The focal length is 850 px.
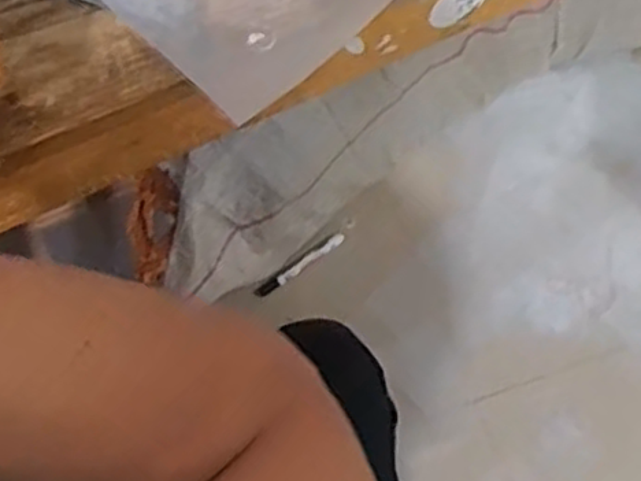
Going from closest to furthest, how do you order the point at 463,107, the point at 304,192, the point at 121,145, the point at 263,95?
1. the point at 263,95
2. the point at 121,145
3. the point at 304,192
4. the point at 463,107

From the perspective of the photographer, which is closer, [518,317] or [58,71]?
[58,71]

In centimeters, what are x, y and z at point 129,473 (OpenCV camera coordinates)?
(-6.4, 7.8, 28.2)

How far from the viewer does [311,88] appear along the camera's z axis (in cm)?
59.5

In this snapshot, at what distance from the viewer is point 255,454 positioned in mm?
295

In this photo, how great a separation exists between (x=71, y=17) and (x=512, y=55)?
29.31 inches

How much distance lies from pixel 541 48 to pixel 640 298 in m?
0.378

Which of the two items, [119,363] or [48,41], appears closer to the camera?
[119,363]

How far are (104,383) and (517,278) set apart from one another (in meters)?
1.009

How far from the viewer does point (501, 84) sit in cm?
117.3

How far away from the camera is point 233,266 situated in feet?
3.496

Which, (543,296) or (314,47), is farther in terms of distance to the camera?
(543,296)

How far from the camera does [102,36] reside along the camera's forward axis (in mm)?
496

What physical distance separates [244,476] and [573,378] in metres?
0.995

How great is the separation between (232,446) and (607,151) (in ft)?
3.689

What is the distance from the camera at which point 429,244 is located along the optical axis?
1.245m

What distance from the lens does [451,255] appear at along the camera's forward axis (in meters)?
1.237

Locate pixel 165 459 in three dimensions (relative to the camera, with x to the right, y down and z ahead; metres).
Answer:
(-0.053, 0.074, 0.285)

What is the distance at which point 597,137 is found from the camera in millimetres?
1304

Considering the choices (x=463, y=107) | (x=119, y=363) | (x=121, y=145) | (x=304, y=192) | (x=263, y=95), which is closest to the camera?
(x=119, y=363)

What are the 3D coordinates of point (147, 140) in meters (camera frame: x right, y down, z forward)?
(-0.113, -0.065, 0.553)

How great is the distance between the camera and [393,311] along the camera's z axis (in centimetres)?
120.5

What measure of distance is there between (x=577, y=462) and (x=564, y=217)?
0.350 meters
